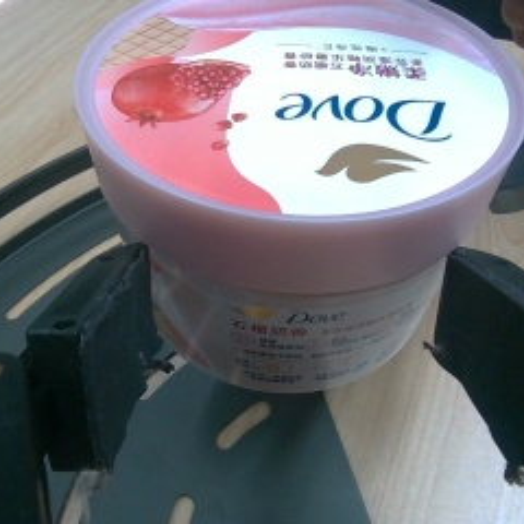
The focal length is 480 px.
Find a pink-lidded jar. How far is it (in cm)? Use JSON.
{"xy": [306, 125], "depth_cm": 8.2}
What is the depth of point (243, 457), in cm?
18.2
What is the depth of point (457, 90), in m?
0.086
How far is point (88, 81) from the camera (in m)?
0.088
